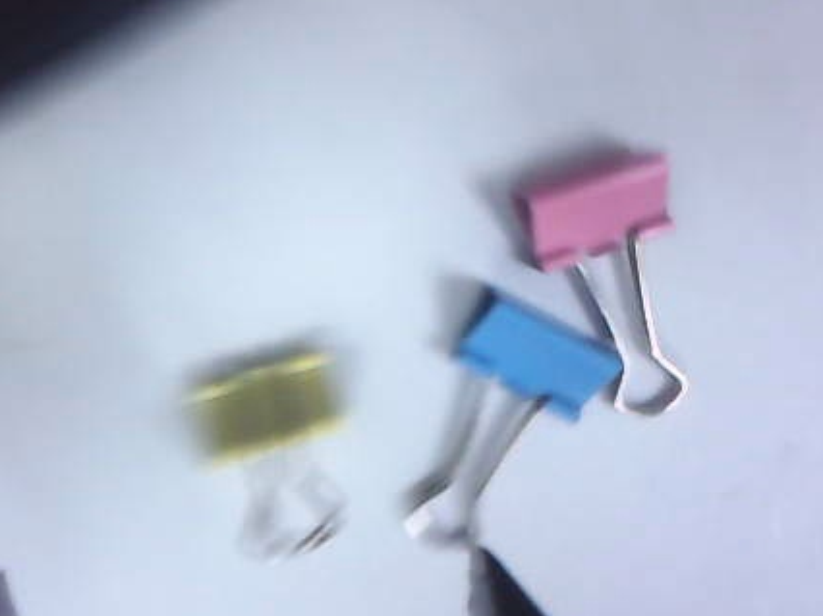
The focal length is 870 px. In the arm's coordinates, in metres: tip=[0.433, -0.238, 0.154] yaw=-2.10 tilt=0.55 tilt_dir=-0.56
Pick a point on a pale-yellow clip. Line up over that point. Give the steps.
Pale-yellow clip: pixel (263, 406)
Spot straight below the gripper: (263, 454)
Gap right in the picture ≈ -0.001 m
Gap up in the picture ≈ 0.009 m
Picture right, in the arm's axes = (cos(yaw), sin(yaw)) = (cos(-2.10), sin(-2.10)) = (-0.505, -0.863)
Picture up, in the arm's axes = (-sin(yaw), cos(yaw)) = (0.863, -0.505)
Move = gap right × picture right + gap up × picture up = -0.001 × (-0.505, -0.863) + 0.009 × (0.863, -0.505) = (0.008, -0.004) m
Target = tip + move = (0.433, -0.238) + (0.008, -0.004) = (0.441, -0.242) m
Length of the move = √(0.008² + (-0.004)²) = 0.009 m
Lined up to begin with (within 0.02 m)? 0.009 < 0.02, so yes
